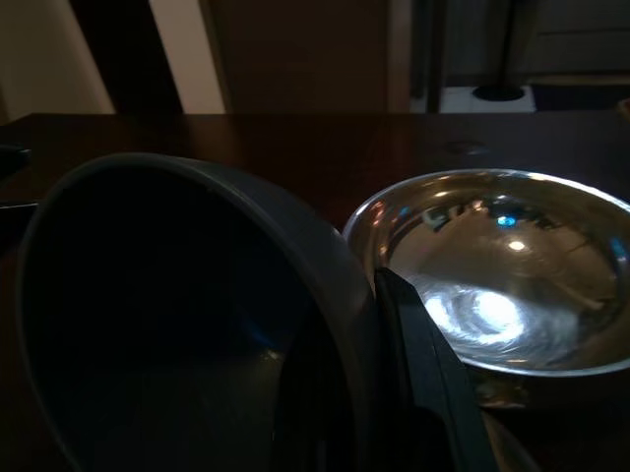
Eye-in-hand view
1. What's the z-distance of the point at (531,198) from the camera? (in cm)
26.3cm.
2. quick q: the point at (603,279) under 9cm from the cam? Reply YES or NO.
NO.
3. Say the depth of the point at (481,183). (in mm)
273mm.
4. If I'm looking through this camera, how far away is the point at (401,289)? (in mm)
87mm.
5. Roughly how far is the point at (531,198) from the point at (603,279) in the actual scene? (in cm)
6.6cm.
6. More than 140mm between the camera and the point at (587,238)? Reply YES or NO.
YES.
